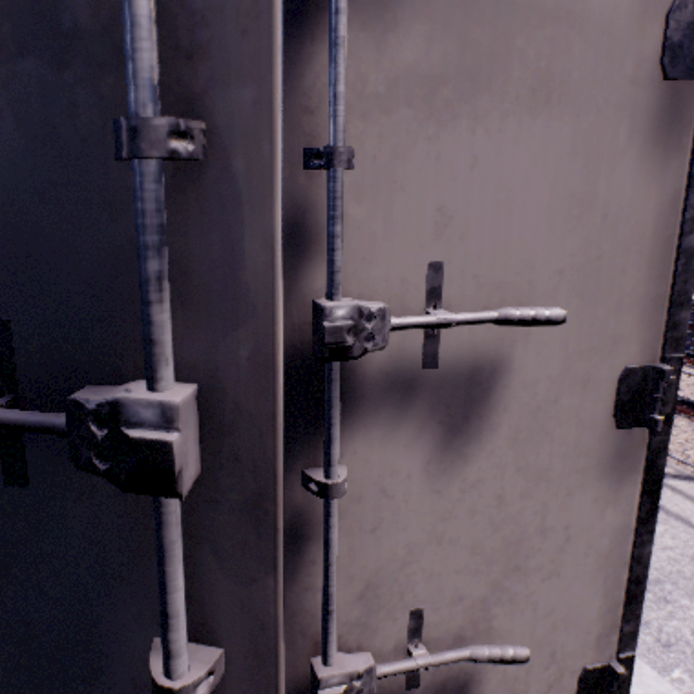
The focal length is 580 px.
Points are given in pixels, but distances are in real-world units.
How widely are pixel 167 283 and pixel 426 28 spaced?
3.51ft

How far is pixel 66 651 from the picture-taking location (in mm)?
1054

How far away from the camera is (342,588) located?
1.81 meters

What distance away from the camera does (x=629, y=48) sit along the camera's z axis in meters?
1.67

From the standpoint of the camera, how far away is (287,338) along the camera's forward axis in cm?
154

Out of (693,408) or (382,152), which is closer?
(382,152)

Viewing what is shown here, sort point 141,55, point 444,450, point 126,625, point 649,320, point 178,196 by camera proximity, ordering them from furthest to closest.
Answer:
1. point 649,320
2. point 444,450
3. point 126,625
4. point 178,196
5. point 141,55

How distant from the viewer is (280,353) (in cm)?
85

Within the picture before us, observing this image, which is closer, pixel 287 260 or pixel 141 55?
pixel 141 55

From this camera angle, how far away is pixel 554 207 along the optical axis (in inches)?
67.8

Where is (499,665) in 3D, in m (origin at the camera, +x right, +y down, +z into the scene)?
(0.49, 1.07, 2.12)

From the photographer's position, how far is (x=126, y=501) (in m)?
0.95

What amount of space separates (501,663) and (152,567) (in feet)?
4.64

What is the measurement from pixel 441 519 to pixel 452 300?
0.68m

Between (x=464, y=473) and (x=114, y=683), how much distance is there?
1.14 metres

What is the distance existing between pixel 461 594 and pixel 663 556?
182 inches

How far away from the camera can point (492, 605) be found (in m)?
2.03

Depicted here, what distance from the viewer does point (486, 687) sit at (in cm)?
213

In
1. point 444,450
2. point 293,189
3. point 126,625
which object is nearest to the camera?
point 126,625

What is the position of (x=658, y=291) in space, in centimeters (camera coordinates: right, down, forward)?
(93, -18, 193)

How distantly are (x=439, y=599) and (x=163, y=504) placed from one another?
4.44 ft

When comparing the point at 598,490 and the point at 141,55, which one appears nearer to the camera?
the point at 141,55

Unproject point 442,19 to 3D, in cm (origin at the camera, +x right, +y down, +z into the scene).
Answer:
(23, -81, 147)
